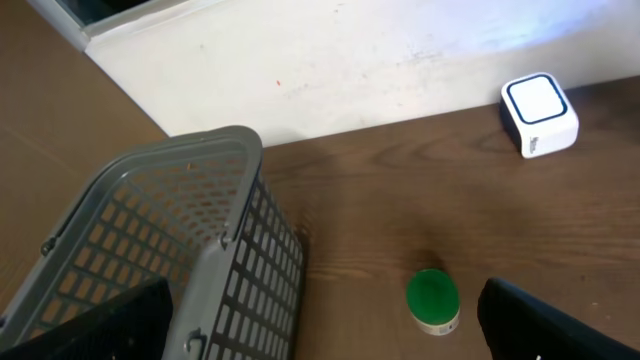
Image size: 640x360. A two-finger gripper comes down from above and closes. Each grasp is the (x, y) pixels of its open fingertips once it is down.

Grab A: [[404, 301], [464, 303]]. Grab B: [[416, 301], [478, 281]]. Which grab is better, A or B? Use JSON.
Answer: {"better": "A", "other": "finger_hits_object"}

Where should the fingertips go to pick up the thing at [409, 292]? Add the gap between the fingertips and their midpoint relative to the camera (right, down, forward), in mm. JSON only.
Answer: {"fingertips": [[401, 308], [466, 297]], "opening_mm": 85, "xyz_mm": [149, 164, 433]}

